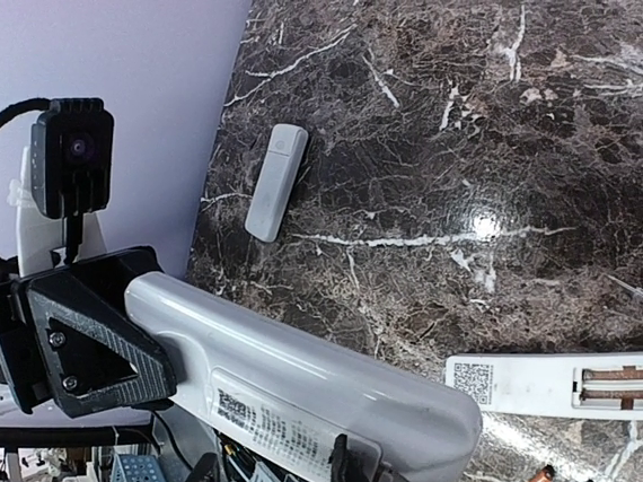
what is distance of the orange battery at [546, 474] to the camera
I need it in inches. Roughly 6.9in.
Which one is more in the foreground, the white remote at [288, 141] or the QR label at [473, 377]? The QR label.
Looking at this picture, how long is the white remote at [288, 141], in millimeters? Roughly 132mm.
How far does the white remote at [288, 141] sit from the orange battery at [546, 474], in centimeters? Roughly 38.7cm.
